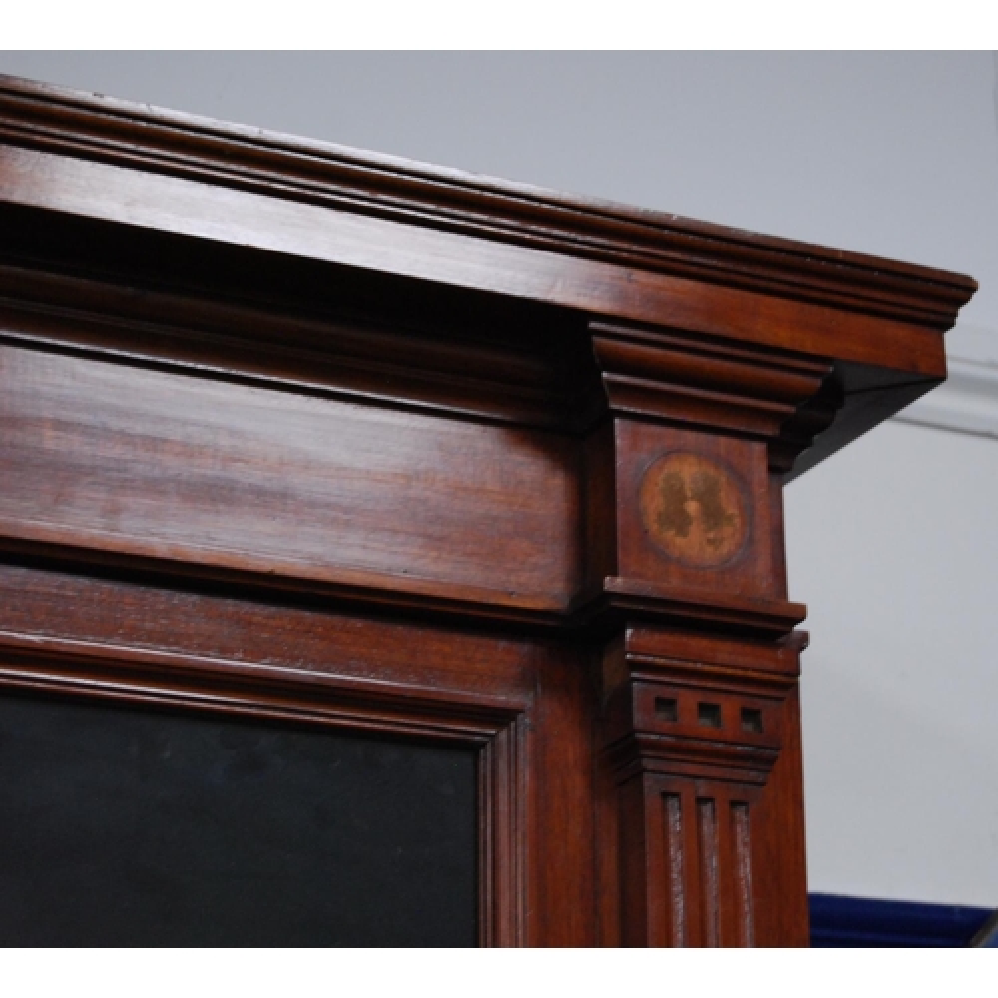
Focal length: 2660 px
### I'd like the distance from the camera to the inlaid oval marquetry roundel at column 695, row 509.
119.9 cm

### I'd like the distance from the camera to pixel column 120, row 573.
114.2 cm

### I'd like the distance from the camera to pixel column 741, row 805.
116.9 cm

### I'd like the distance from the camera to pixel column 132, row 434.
116.1 cm

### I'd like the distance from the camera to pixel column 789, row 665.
119.4 cm

